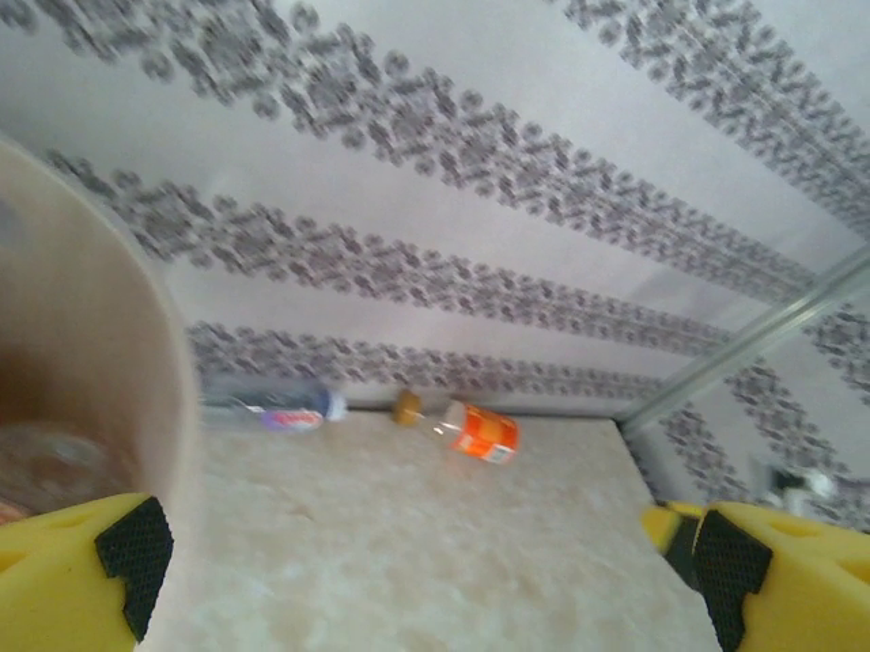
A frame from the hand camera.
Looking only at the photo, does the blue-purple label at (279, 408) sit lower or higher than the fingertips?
higher
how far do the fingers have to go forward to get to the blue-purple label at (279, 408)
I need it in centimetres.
about 35.7 cm
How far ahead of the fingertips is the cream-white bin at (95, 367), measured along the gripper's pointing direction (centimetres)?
about 14.0 cm
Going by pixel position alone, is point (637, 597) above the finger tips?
no
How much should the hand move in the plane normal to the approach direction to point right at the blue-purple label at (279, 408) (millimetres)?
144 mm to the left, 220 mm down
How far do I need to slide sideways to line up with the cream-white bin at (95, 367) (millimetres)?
153 mm to the left
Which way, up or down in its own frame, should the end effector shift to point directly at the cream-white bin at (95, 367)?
down
